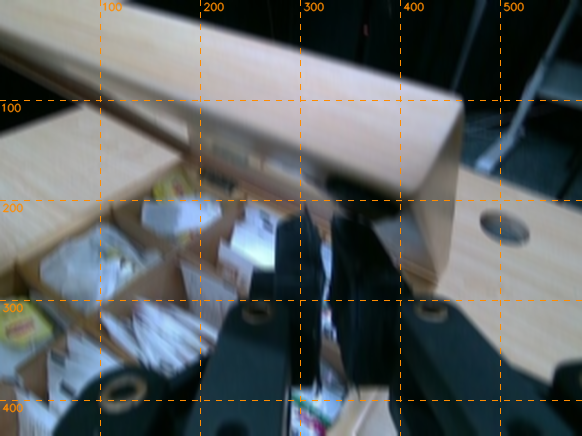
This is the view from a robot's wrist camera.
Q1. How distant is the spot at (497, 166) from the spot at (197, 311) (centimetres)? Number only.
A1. 179.4

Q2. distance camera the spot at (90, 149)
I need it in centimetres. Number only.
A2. 47.4

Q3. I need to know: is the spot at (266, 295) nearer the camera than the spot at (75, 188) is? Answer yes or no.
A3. Yes

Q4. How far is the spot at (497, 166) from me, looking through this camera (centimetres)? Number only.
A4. 174.4

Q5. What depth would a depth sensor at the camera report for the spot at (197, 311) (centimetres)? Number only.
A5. 26.6

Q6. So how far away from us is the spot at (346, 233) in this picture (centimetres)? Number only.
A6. 9.3

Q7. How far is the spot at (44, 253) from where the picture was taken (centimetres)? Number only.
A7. 25.1

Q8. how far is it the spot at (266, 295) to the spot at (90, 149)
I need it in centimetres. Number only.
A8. 47.0

